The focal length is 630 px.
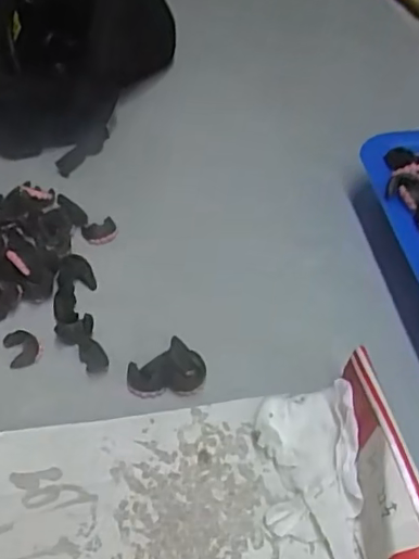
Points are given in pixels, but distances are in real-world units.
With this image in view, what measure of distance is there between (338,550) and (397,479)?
30 mm

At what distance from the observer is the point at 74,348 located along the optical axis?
248 mm

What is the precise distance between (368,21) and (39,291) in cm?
37.3

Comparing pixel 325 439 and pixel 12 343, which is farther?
pixel 12 343

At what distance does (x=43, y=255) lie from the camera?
27.2cm

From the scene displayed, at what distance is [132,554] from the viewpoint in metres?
0.189

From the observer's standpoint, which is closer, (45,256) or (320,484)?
(320,484)

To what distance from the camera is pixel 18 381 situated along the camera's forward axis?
0.779ft

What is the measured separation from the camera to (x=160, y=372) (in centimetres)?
23.1

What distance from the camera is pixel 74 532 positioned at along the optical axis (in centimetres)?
19.3

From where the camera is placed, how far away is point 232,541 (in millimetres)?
191

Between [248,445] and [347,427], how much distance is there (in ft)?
0.116

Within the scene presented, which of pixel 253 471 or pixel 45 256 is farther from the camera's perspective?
pixel 45 256

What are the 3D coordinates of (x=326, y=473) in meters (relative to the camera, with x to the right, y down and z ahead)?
(0.038, 0.064, 0.200)

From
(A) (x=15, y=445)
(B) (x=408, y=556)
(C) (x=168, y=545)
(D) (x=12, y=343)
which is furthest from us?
(D) (x=12, y=343)

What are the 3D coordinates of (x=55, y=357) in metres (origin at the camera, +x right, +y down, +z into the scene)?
(-0.061, 0.031, 0.246)

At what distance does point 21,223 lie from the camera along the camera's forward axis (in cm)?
28.9

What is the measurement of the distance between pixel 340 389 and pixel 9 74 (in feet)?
0.751

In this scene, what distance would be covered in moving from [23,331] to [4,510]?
0.075 m

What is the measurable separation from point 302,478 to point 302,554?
0.024m

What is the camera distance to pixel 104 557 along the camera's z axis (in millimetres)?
188

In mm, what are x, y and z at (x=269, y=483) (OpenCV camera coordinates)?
(20, 69, 205)

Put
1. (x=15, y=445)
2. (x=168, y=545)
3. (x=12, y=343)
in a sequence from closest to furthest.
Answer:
(x=168, y=545) → (x=15, y=445) → (x=12, y=343)
